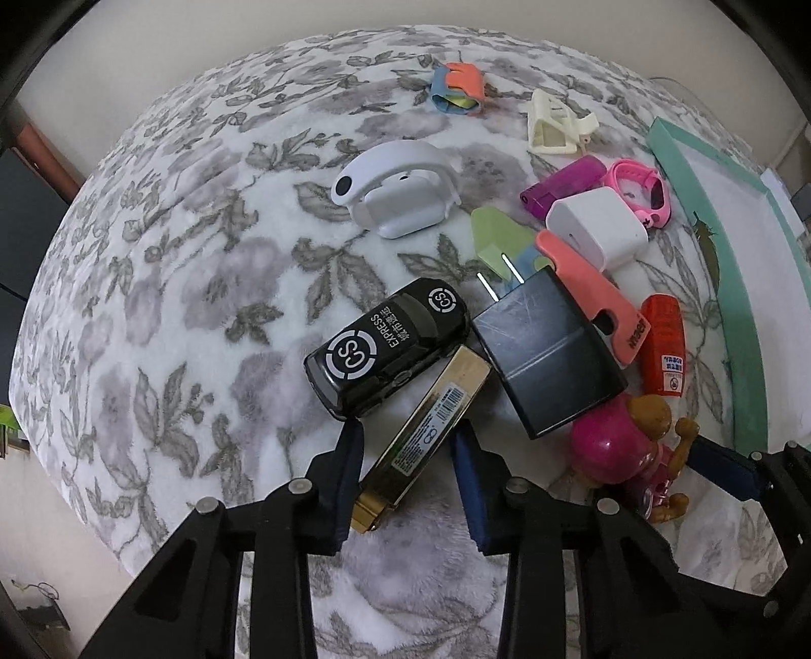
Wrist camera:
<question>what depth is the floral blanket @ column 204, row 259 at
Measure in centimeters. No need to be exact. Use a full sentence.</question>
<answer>The estimated depth of the floral blanket @ column 204, row 259 from the camera is 16cm.</answer>
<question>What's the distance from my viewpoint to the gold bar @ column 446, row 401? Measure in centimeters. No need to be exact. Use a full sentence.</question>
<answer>Seen from the camera, the gold bar @ column 446, row 401 lies at a depth of 11cm.</answer>
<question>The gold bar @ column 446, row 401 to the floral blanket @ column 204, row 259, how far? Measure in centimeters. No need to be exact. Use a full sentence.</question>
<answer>Between the gold bar @ column 446, row 401 and the floral blanket @ column 204, row 259, the distance is 17cm.</answer>
